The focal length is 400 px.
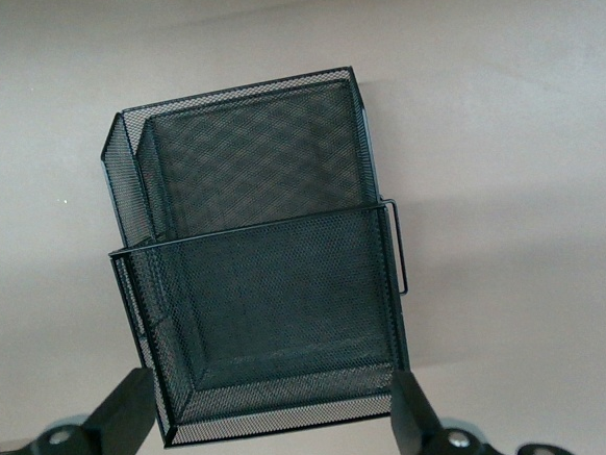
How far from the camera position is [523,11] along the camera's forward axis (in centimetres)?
45.3

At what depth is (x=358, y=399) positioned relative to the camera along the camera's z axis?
0.389 meters

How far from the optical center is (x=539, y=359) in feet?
1.700

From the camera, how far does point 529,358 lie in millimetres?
518

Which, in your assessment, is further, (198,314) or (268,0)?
(198,314)

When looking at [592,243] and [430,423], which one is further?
[592,243]

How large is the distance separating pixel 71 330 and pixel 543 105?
65.4 centimetres

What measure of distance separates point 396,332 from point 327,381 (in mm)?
110

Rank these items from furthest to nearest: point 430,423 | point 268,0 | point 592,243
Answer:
point 592,243
point 268,0
point 430,423

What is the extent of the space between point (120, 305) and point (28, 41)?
13.20 inches

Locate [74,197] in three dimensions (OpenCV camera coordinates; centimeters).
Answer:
(-28.5, -3.8, 50.0)

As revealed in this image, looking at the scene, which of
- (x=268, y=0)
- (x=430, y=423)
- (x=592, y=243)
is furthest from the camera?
(x=592, y=243)

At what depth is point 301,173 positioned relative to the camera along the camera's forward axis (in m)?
0.487

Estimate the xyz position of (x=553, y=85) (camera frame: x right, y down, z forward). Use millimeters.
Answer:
(290, -164, 464)

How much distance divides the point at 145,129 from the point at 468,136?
1.237ft

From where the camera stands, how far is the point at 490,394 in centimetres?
52.8

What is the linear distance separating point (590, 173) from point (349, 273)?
31.3 cm

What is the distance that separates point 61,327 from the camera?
530mm

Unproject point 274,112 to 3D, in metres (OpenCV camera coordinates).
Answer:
(-0.034, -0.135, 0.476)

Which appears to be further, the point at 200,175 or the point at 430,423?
the point at 200,175

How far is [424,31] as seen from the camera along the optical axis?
1.507 feet

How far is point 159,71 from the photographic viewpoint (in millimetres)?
474

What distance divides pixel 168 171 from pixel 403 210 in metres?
0.290
